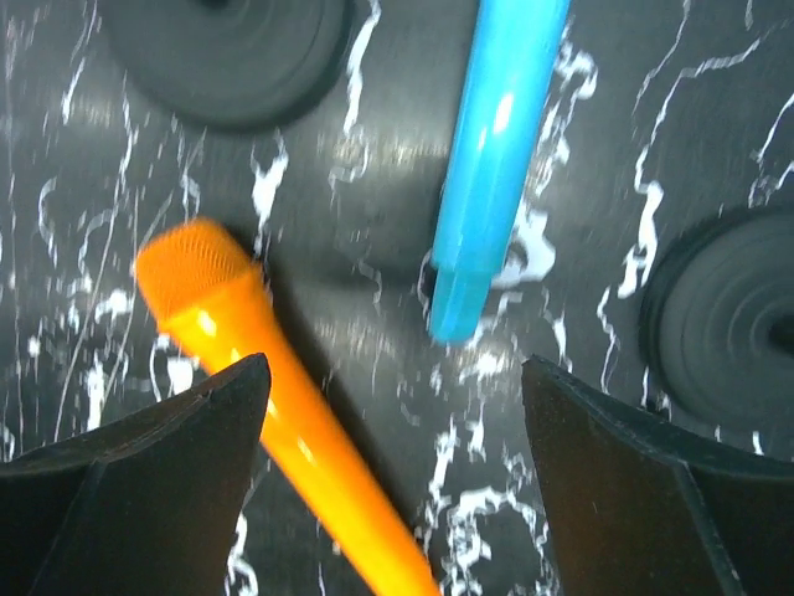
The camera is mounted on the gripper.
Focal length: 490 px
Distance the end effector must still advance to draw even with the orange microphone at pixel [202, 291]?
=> Around 0.048 meters to go.
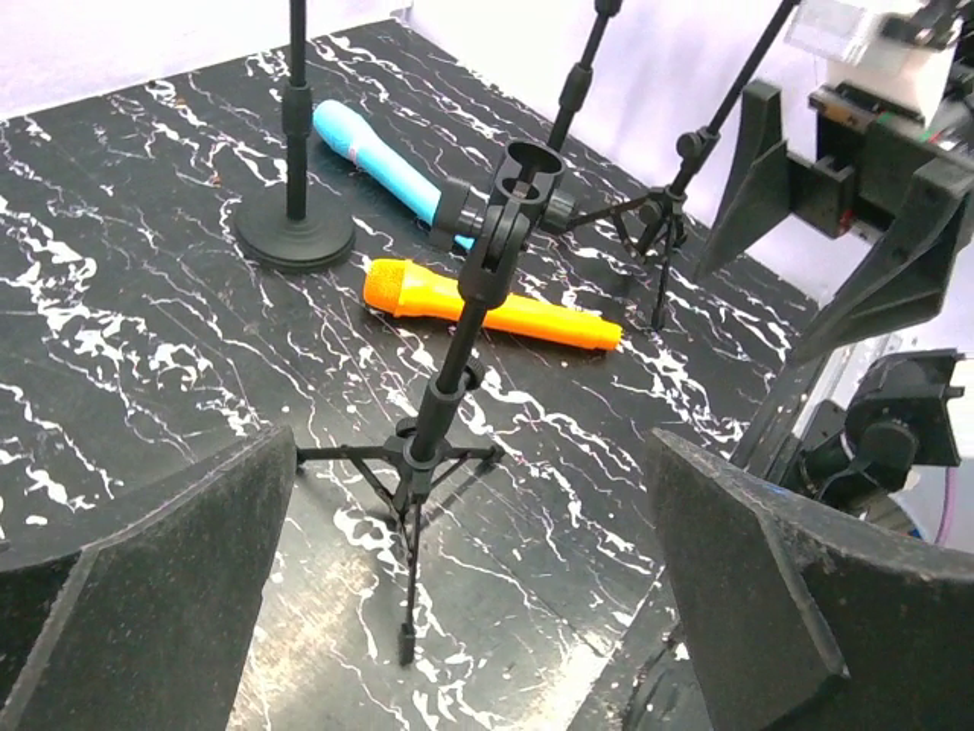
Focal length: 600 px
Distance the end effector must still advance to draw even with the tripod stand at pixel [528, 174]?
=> Around 0.131 meters to go.
